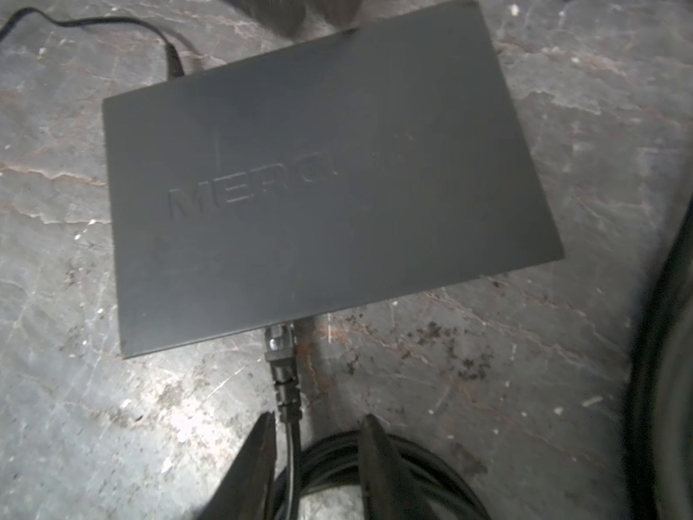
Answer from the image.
Relative to the camera, is the surface at 534,91 farther off than the surface at 473,94?
a. Yes
b. No
a. Yes

Tell me the distance from the camera to the switch at 325,180.
a. 0.12m
b. 0.07m
a. 0.12m

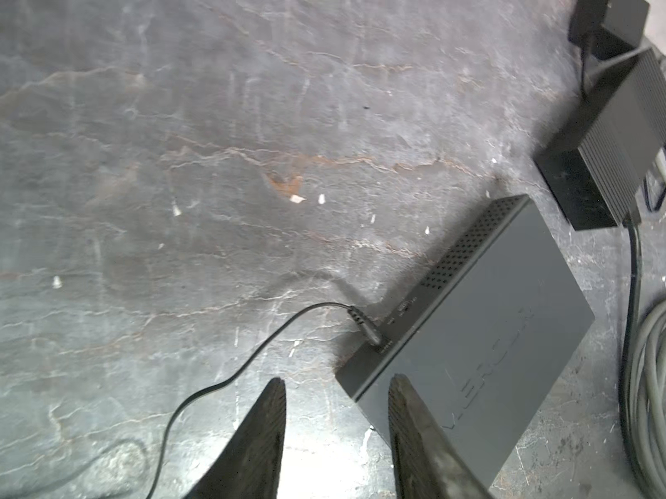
Relative to the camera, is the surface at 117,266 farther off than the switch at 478,346?
a. No
b. Yes
a. No

Tell me the distance from the camera to the black barrel plug at 364,329.
a. 0.26m
b. 0.15m
b. 0.15m

